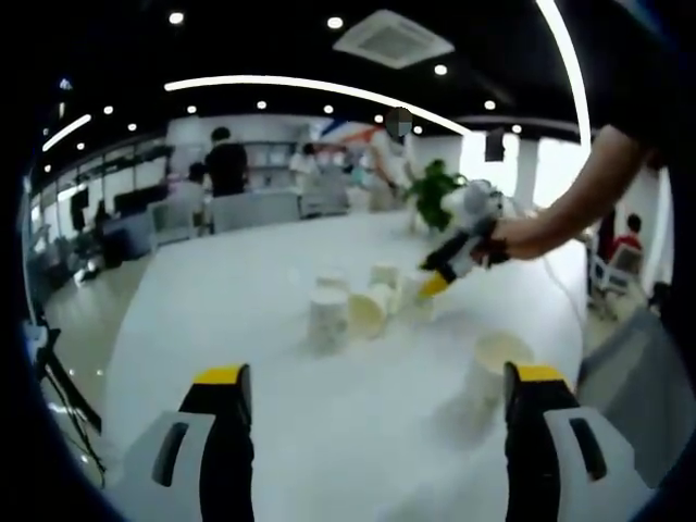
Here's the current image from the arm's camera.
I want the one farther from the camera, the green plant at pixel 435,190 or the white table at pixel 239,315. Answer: The green plant
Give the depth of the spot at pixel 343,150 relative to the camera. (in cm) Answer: 486 cm
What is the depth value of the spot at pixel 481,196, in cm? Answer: 30 cm
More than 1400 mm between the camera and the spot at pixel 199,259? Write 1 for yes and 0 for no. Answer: 0
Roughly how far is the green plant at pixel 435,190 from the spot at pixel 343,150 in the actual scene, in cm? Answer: 484 cm
